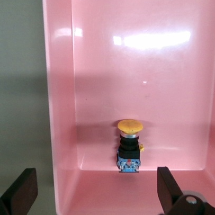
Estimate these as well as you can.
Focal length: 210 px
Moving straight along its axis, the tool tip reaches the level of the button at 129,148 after 5.8 inches.
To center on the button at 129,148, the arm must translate right.
